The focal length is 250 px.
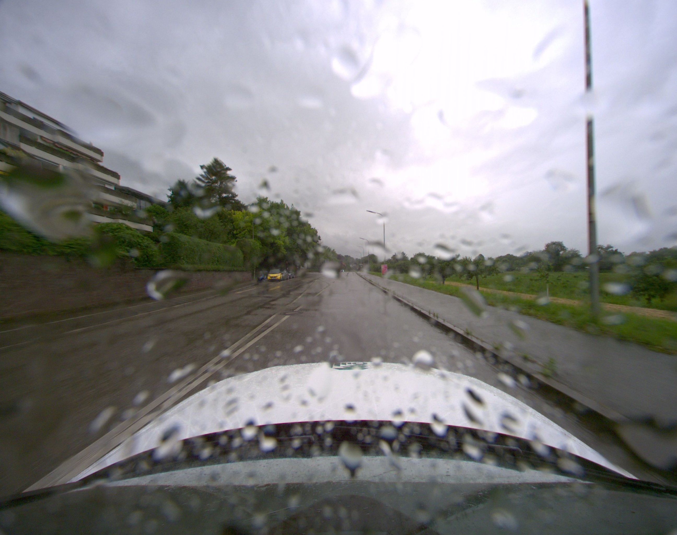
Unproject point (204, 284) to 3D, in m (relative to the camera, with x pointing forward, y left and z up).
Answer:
(18.57, 10.18, -1.31)

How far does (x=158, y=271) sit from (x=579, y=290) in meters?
48.3

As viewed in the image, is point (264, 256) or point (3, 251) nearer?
point (3, 251)

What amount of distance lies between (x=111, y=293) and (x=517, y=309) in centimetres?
1498

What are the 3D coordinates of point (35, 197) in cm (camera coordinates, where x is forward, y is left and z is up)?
(1849, 2250, 494)

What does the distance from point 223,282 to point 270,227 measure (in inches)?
592

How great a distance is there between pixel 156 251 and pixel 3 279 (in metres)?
9.81

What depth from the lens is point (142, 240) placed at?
15101mm

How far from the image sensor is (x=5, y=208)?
811 centimetres

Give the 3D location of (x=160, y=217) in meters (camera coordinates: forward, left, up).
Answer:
(35.12, 25.38, 6.64)

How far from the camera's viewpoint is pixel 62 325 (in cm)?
678

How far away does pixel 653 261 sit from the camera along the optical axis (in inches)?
515

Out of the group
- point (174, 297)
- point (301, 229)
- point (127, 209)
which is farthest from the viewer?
point (301, 229)

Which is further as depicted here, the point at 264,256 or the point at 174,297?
the point at 264,256

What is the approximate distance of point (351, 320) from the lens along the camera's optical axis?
733cm

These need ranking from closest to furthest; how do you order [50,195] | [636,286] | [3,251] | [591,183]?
[591,183] < [3,251] < [636,286] < [50,195]

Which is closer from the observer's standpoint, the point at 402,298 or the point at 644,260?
the point at 402,298

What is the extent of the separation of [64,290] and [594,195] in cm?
1542

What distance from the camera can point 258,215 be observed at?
36.4 metres

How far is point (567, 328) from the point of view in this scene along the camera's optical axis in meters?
5.24

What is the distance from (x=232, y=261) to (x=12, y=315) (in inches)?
678

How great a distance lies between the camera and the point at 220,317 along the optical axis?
26.5 ft

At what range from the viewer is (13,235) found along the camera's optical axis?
7316mm
